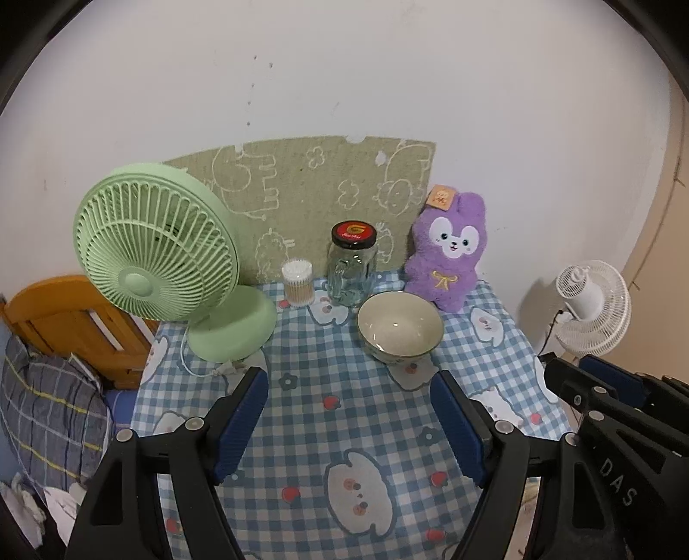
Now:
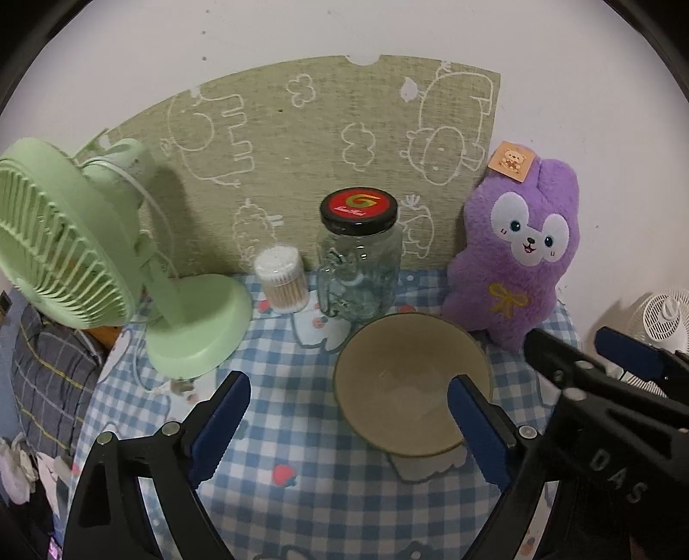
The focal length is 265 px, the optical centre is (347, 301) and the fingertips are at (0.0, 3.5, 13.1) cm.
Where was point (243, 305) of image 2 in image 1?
[270, 304]
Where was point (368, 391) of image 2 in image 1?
[375, 335]
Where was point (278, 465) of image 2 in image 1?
[325, 397]
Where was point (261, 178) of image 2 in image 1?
[282, 214]
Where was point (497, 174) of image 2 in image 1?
[431, 207]
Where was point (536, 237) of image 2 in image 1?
[457, 241]
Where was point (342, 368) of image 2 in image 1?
[360, 325]
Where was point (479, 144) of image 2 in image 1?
[421, 188]
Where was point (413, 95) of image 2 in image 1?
[382, 162]
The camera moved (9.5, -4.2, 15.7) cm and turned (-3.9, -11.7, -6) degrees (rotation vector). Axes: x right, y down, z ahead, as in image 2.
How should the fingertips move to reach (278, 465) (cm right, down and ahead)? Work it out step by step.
In image 1: (325, 397)
Lens distortion: too large to triangulate
Estimated depth ~ 20.7 cm
Right of the camera ~ -6.5 cm
Down from the camera ~ 15.4 cm
Offset = (right, down, depth) - fingertips = (-6.5, 15.4, 20.7) - (0.0, 3.5, 13.1) = (-6.5, 11.9, 7.6) cm
If I closed now, would that point be between the fingertips? no
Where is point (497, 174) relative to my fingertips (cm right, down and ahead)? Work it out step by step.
In image 1: (431, 207)
Lens distortion: too large to triangulate
Estimated depth ~ 21.4 cm
Right of the camera ~ 15.1 cm
Down from the camera ~ -12.8 cm
Offset = (right, down, depth) - fingertips = (15.1, -12.8, 21.4) - (0.0, 3.5, 13.1) = (15.1, -16.3, 8.3) cm
If I closed now, would that point be between the fingertips? no
